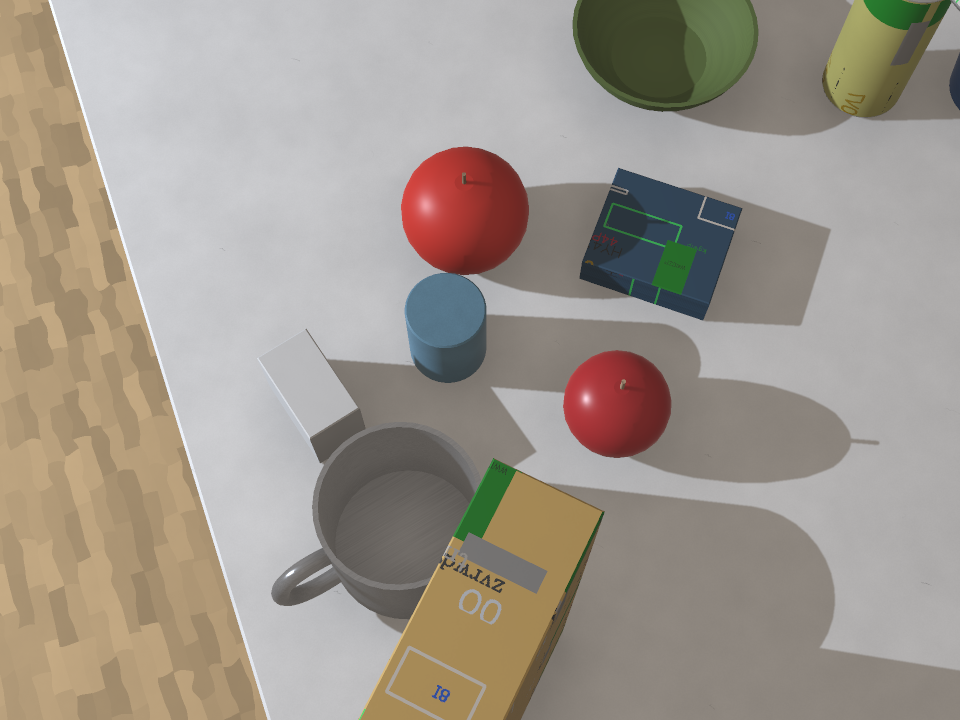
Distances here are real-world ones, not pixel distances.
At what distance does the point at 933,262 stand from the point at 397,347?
1.143 ft

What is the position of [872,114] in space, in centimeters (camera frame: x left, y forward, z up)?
(-26.2, 86.2, 16.4)

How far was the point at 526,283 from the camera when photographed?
82.8 cm

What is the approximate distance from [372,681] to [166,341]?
0.250 metres

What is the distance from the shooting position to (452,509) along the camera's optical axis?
0.771 m

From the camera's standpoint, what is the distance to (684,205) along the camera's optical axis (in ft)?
2.678

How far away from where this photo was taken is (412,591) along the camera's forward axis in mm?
676

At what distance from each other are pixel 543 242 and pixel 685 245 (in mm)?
93

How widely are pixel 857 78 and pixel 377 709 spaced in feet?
1.820

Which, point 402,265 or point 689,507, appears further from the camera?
point 402,265

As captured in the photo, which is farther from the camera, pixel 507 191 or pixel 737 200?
pixel 737 200

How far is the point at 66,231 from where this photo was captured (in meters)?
1.625

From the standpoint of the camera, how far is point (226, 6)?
904mm

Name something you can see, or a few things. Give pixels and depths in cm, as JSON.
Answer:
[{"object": "cylinder", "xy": [446, 327], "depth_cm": 75.1}, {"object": "mug", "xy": [384, 517], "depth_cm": 76.9}]

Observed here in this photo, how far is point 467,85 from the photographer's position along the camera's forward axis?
0.880m

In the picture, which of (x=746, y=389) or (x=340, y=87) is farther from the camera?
(x=340, y=87)

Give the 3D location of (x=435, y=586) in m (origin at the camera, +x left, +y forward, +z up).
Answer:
(0.016, 0.476, -0.083)

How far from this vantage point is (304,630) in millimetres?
750
